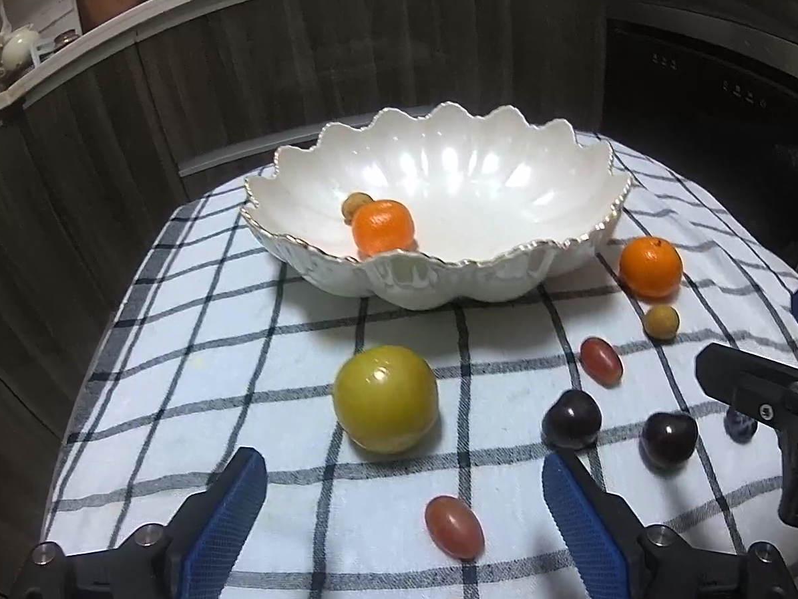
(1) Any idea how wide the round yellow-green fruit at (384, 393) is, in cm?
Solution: 4.4
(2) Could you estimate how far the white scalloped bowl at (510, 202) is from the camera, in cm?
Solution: 33.3
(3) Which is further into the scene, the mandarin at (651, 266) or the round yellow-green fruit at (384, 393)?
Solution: mandarin
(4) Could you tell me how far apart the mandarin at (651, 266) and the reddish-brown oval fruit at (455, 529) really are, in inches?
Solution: 7.8
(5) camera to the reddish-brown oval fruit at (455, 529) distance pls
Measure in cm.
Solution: 14.6
